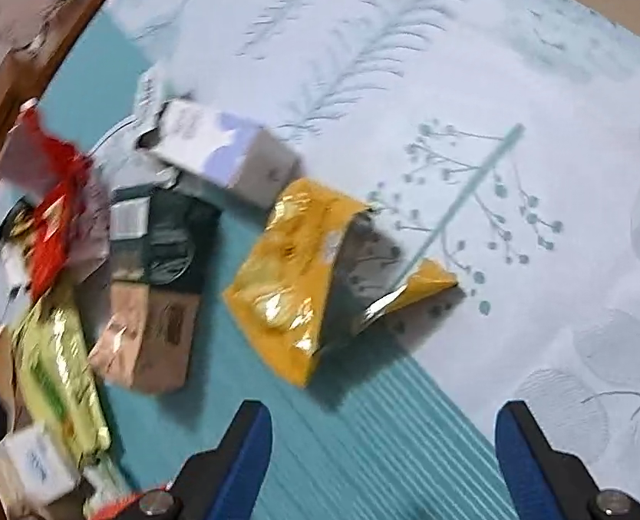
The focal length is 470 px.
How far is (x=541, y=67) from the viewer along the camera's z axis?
0.185 metres

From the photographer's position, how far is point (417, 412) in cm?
18.5

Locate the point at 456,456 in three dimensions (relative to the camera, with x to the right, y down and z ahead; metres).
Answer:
(0.054, 0.079, 0.172)

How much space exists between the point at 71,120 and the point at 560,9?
43.2 centimetres

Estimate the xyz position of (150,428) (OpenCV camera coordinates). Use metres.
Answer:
(-0.108, 0.102, 0.266)

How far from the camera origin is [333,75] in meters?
0.245

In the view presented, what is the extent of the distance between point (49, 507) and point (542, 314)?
12.42 inches

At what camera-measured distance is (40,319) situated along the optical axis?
0.312m

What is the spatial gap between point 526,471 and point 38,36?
2042 mm

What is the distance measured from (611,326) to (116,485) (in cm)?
28.6

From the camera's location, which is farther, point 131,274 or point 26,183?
point 26,183

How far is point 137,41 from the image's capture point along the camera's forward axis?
376 millimetres

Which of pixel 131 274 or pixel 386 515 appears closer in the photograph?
pixel 386 515

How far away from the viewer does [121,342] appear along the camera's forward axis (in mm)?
225

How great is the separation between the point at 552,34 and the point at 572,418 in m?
0.174

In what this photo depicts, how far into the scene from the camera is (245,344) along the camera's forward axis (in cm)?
23.8

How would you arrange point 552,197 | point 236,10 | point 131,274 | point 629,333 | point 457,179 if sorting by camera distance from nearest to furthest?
point 629,333 < point 552,197 < point 457,179 < point 131,274 < point 236,10

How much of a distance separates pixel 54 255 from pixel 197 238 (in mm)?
123

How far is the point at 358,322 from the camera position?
7.65 inches

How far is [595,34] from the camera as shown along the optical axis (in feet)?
0.569

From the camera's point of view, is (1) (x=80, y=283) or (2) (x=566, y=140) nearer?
(2) (x=566, y=140)

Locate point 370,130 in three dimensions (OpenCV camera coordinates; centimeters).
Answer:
(2.4, -6.4, 22.5)

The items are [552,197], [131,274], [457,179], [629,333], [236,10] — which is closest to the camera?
[629,333]
